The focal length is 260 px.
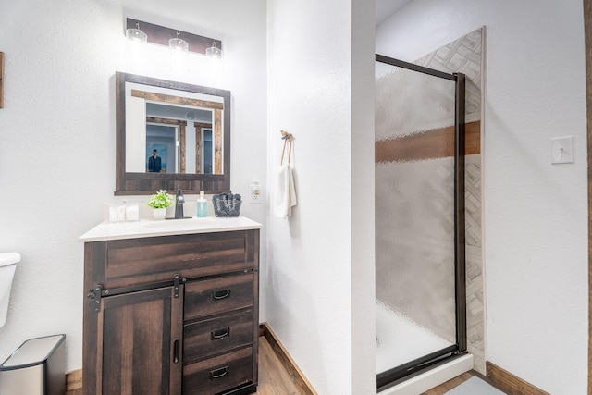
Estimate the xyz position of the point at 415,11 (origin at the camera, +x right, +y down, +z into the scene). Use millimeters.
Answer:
(900, -1397, 1973)

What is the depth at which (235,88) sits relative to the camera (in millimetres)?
1866

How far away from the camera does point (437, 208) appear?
1.59 m

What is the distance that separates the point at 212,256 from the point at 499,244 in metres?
1.57

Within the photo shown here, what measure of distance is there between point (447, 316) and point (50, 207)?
2373 millimetres

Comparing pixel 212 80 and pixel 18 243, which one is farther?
pixel 212 80

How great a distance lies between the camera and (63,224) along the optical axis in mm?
1469

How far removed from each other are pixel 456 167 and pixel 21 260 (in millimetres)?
2497

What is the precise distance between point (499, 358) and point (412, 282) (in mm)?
614

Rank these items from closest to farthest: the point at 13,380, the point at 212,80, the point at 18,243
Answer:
the point at 13,380, the point at 18,243, the point at 212,80

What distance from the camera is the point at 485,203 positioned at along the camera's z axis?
154 cm

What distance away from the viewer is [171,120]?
1.70m

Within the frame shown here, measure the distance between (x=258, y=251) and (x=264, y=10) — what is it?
1769 millimetres

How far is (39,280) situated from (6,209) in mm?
408

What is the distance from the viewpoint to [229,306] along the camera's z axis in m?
1.35

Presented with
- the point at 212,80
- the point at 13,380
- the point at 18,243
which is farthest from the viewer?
the point at 212,80

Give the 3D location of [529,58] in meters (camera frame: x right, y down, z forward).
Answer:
(1.18, -0.70, 1.33)

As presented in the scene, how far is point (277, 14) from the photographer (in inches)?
71.0

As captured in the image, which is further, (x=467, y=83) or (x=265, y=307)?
(x=265, y=307)

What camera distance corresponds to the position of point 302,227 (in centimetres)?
150

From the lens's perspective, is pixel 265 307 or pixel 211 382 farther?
pixel 265 307

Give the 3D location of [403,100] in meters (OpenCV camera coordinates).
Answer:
(0.60, -0.54, 1.47)

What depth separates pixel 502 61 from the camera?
144 centimetres
